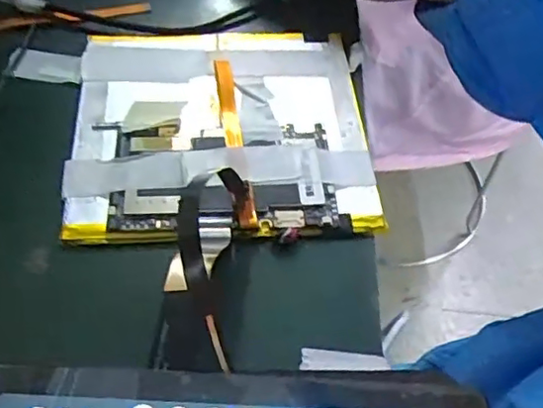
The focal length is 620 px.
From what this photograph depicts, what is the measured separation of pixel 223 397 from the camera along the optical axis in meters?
0.181

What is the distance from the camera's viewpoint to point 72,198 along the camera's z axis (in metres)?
0.251

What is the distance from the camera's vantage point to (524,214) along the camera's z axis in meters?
1.200

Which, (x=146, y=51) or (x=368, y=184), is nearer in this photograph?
(x=368, y=184)

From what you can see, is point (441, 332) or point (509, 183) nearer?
point (441, 332)

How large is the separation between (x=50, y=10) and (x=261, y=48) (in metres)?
0.111

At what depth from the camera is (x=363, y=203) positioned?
258 millimetres

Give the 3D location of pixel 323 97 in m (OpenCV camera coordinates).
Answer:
(0.025, -0.050, 0.292)

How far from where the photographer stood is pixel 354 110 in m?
0.289

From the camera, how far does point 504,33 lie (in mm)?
317

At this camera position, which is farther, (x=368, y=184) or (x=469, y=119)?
(x=469, y=119)

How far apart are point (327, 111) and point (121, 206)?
0.104 m

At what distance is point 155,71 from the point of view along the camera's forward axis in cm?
30.1

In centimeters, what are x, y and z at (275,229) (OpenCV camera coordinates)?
(0.2, 1.0, 24.7)

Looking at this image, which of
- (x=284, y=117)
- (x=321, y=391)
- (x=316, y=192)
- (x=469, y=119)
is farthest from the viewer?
(x=469, y=119)

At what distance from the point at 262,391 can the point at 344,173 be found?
0.112 meters

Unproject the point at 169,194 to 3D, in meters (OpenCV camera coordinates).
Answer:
(-0.041, -0.004, 0.251)

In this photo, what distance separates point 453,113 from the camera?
750 millimetres

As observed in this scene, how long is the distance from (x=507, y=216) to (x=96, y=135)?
42.17 inches

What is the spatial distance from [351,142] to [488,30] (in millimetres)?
104

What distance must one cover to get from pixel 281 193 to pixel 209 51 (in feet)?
0.323

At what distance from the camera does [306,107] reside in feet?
0.944

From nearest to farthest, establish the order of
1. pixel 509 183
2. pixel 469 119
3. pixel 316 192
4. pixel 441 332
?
1. pixel 316 192
2. pixel 469 119
3. pixel 441 332
4. pixel 509 183
